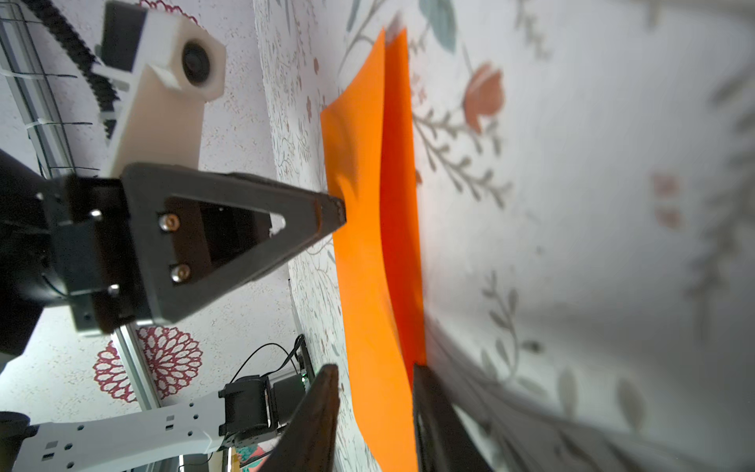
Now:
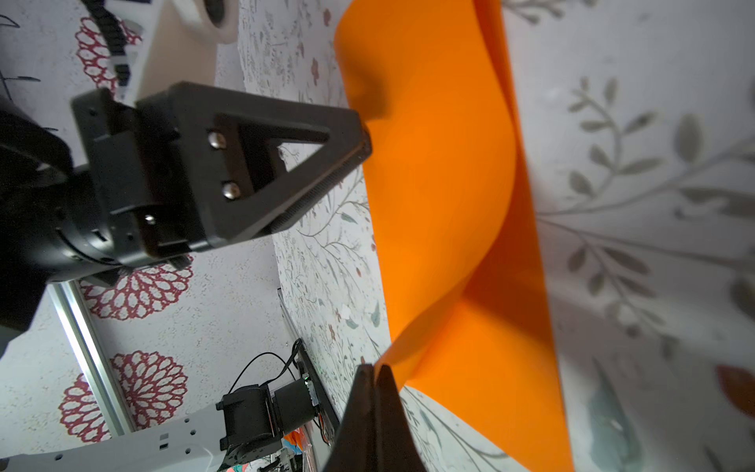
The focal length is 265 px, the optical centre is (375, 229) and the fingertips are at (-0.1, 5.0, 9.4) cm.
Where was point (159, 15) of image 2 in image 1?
[139, 83]
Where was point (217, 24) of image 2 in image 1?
[199, 85]
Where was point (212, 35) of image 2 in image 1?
[194, 95]
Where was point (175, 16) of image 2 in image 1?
[157, 81]
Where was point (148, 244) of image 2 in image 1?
[103, 322]
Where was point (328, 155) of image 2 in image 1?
[280, 244]
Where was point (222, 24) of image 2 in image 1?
[205, 84]
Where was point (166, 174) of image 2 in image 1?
[124, 252]
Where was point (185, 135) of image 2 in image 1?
[135, 220]
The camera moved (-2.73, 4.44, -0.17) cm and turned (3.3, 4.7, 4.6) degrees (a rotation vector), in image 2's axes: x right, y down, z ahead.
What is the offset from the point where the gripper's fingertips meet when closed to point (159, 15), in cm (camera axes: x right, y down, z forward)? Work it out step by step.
Same point in image 1: (139, 83)
Lens distortion: small
Without the rotation = (139, 83) rotated by (-3.3, -4.7, -4.6) degrees = (93, 112)
Disparity in y = 112 − 15 = 97 px
Pixels from centre = 112 − 229 = -117 px
Depth = (focal length × move down − pixels from centre × move ahead) / disparity = (265 × 4.44 − (-117) × (-0.17)) / 97 = (1176.6 − 19.89) / 97 = 1156.71 / 97 = 11.9 cm
Right of the camera ≈ -9.8 cm
Down from the camera ≈ -9.0 cm
Offset = (right, down, depth) − fingertips = (-9.8, -9.0, 11.9) − (-0.1, 5.0, 9.4) = (-9.7, -14.0, 2.5) cm
Would the fingertips close on that exact spot? no
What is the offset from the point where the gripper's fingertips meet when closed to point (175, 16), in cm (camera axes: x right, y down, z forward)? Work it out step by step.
Same point in image 1: (157, 81)
Lens distortion: small
Without the rotation = (157, 81) rotated by (-3.3, -4.7, -4.6) degrees = (114, 109)
Disparity in y = 109 − 16 = 93 px
Pixels from centre = 109 − 229 = -120 px
Depth = (focal length × move down − pixels from centre × move ahead) / disparity = (265 × 4.44 − (-120) × (-0.17)) / 93 = (1176.6 − 20.4) / 93 = 1156.2 / 93 = 12.4 cm
Right of the camera ≈ -9.4 cm
Down from the camera ≈ -9.4 cm
Offset = (right, down, depth) − fingertips = (-9.4, -9.4, 12.4) − (-0.1, 5.0, 9.4) = (-9.3, -14.4, 3.0) cm
Would the fingertips close on that exact spot? no
